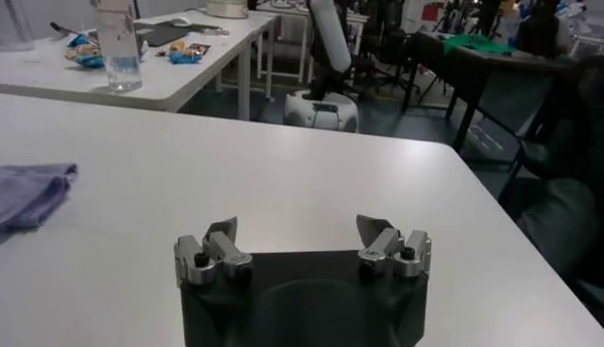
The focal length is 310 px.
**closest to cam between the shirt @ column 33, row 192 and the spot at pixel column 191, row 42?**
the shirt @ column 33, row 192

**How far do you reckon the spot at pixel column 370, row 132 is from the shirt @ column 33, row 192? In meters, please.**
2.49 m

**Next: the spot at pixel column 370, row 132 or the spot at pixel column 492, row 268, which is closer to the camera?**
the spot at pixel column 492, row 268

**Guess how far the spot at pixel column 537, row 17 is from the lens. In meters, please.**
3.72 m

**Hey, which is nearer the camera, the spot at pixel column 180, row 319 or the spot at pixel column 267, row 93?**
the spot at pixel column 180, row 319

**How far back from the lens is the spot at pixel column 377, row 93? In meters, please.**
3.61 m

